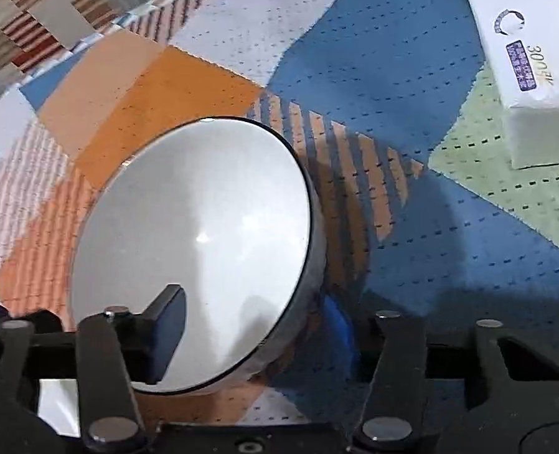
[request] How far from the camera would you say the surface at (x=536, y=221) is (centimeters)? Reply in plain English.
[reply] The camera is 17.9 cm from the surface at (x=536, y=221).
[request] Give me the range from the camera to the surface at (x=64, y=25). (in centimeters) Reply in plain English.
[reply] Maybe 117.2 cm.
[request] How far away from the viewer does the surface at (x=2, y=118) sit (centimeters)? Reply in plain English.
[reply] I'd say 45.4 cm.
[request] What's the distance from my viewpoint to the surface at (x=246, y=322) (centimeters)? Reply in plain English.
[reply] 21.4 cm, roughly.
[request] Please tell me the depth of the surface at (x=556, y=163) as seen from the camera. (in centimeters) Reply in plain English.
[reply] Looks like 18.4 cm.
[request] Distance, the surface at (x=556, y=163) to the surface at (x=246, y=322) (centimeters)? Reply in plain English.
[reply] Looks like 16.1 cm.
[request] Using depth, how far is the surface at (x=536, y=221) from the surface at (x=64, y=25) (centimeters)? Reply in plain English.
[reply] Looks like 136.7 cm.
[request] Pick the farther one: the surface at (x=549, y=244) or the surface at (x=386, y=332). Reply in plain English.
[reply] I think the surface at (x=549, y=244).
